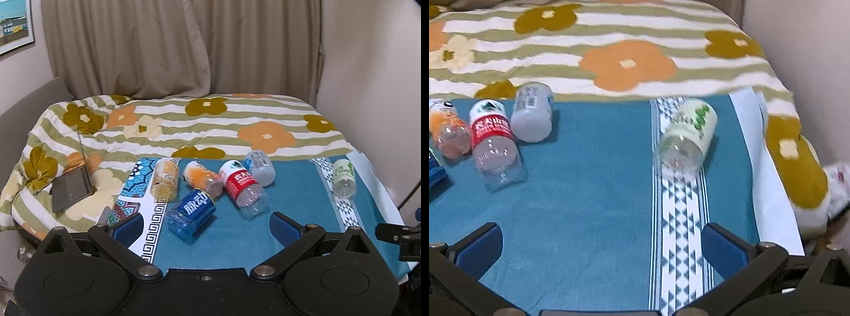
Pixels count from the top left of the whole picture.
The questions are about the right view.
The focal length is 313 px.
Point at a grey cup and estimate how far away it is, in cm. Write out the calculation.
Pixel: (534, 112)
Edge pixels: (511, 112), (552, 112)
Size in pixels = 552 - 511 = 41 px
Actual size ≈ 5.8 cm
Depth = focal length × actual size / size in pixels = 313 × 5.8 / 41 = 44.3 cm
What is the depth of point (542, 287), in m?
0.309
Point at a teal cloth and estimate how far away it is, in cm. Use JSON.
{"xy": [587, 188], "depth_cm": 39.8}
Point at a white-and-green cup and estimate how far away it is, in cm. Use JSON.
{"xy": [686, 138], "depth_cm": 36.5}
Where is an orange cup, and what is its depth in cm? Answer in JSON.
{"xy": [447, 129], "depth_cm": 41.0}
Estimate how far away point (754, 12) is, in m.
1.184
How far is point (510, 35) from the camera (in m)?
1.091
